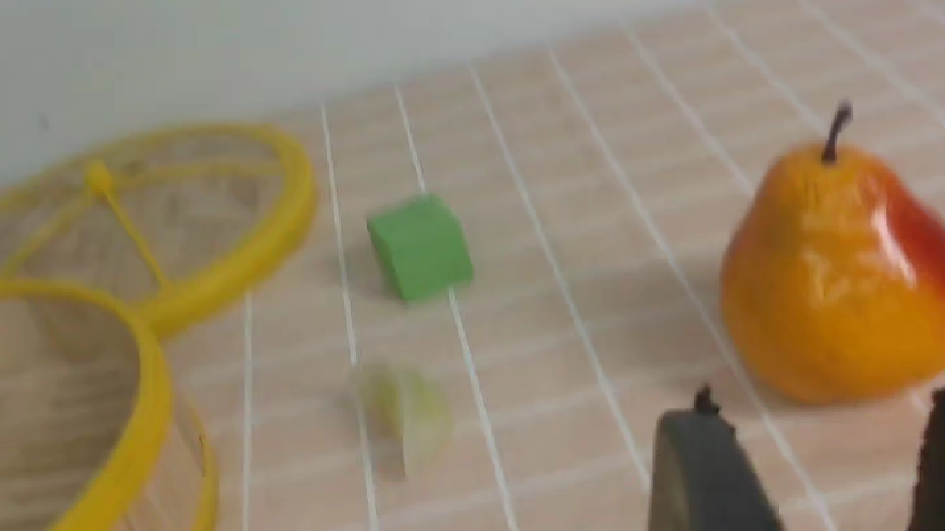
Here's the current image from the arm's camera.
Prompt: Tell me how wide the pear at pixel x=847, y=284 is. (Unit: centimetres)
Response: 8.0 centimetres

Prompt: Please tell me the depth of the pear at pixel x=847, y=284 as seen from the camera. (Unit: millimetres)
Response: 393 millimetres

